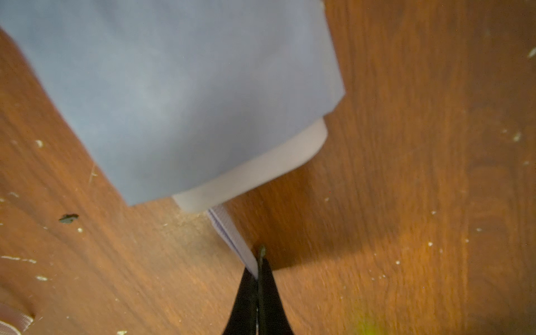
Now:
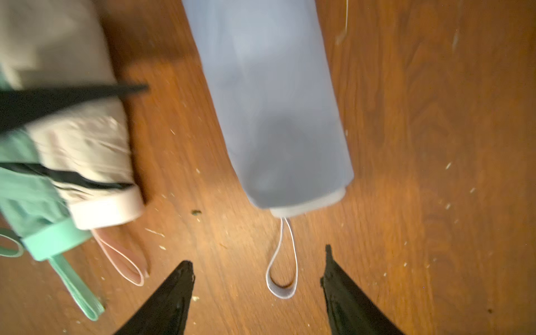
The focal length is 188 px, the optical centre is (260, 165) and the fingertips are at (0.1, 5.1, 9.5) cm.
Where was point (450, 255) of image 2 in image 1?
[505, 218]
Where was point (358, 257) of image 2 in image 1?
[356, 244]
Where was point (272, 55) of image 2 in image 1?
out of view
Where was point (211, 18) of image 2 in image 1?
out of view
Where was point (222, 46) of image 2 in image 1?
out of view
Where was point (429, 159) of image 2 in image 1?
[496, 45]
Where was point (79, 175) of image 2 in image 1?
out of view
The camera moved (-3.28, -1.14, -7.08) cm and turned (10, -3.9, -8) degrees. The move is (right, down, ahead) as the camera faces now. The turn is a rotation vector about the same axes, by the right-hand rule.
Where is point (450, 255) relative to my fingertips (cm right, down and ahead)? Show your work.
Same point in image 1: (505, 218)
Lens distortion: small
Without the rotation = (505, 218) rotated by (-10, 3.9, 8) degrees = (554, 306)
Parallax in x = 554 - 450 = 104 px
Pixels from centre = 554 - 260 = 294 px
Depth = (focal length * move right - pixels from centre * move ahead) / parallax = (188 * (-3.28) - 294 * (-7.08)) / 104 = (-616.64 - (-2081.52)) / 104 = 1464.88 / 104 = 14.1 cm
Right of the camera: about 14.3 cm
Down from the camera: about 6.2 cm
From the fingertips = (right, down, depth) - fingertips = (14.3, 6.2, 14.1) - (0.1, 5.1, 9.5) = (14.2, 1.1, 4.6) cm
Between the fingers? no
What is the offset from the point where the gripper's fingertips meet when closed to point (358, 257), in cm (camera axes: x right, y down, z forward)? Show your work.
Same point in image 1: (356, 244)
Lens distortion: small
Without the rotation = (356, 244) rotated by (-10, 3.9, 8) degrees = (368, 306)
Parallax in y = 306 - 257 = 49 px
Pixels from centre = 306 - 165 = 141 px
Depth = (focal length * move down - pixels from centre * move ahead) / parallax = (188 * (-1.14) - 141 * (-7.08)) / 49 = (-214.32 - (-998.28)) / 49 = 783.96 / 49 = 16.0 cm
Right of the camera: about 8.3 cm
Down from the camera: about 7.3 cm
From the fingertips = (right, down, depth) - fingertips = (8.3, 7.3, 16.0) - (0.1, 5.1, 9.5) = (8.2, 2.2, 6.5) cm
Between the fingers? no
